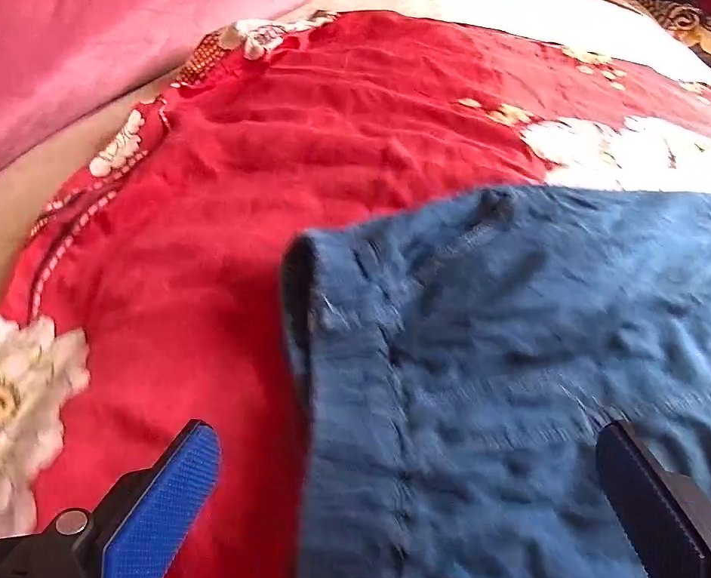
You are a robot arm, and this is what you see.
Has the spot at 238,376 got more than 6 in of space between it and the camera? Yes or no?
Yes.
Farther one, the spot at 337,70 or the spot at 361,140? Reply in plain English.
The spot at 337,70 lies farther out.
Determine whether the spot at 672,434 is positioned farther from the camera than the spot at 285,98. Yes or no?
No.
